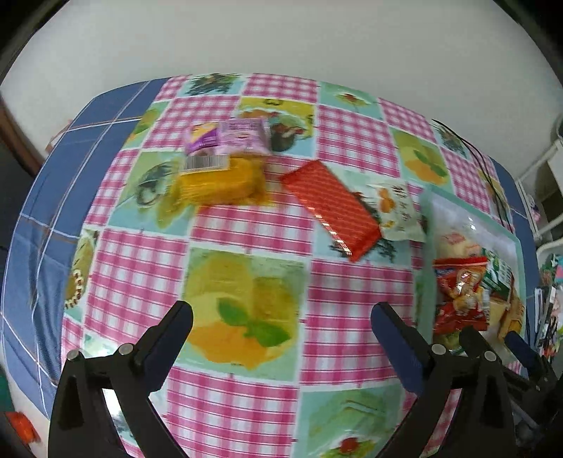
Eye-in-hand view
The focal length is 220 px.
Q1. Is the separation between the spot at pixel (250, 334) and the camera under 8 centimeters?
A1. No

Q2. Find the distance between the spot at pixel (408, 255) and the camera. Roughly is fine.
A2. 22 centimeters

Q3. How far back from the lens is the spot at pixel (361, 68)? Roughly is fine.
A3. 28 centimeters

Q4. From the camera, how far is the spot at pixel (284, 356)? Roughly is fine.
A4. 17 centimeters

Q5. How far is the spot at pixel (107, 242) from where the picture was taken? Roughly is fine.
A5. 19 centimeters

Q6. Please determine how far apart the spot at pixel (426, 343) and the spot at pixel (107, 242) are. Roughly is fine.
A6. 29 centimeters

